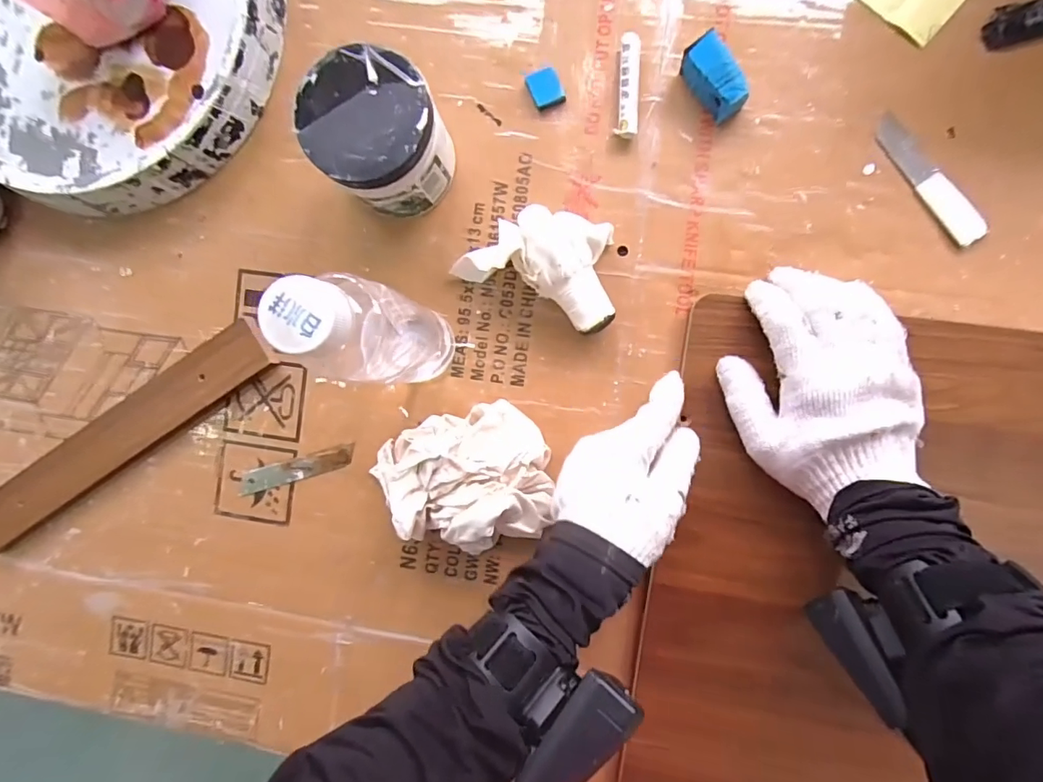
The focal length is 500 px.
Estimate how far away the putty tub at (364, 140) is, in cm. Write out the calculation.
Opposite edges: (377, 46), (377, 211)
True size ≈ 11.0 cm
Size in the image = 211 - 46 = 165 px
Depth = focal length × true size / size in the image = 500 × 11.0 / 165 = 33.3 cm
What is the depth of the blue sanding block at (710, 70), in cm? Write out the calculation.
Opposite edges: (691, 44), (738, 111)
True size ≈ 5.7 cm
Size in the image = √((738 - 691)² + (111 - 44)²) = 82 px
Depth = focal length × true size / size in the image = 500 × 5.7 / 82 = 34.8 cm
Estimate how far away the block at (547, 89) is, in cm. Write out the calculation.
Opposite edges: (537, 69), (553, 107)
True size ≈ 2.9 cm
Size in the image = √((553 - 537)² + (107 - 69)²) = 41 px
Depth = focal length × true size / size in the image = 500 × 2.9 / 41 = 35.4 cm
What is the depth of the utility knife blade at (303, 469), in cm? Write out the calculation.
Opposite edges: (240, 486), (353, 453)
True size ≈ 9.3 cm
Size in the image = √((353 - 240)² + (486 - 453)²) = 118 px
Depth = focal length × true size / size in the image = 500 × 9.3 / 118 = 39.4 cm
